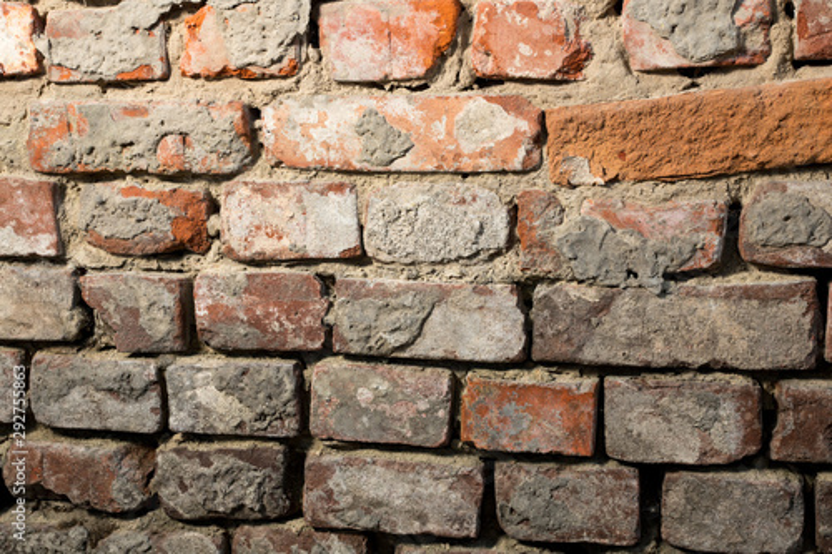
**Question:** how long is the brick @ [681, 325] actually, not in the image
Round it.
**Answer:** around 0.25m

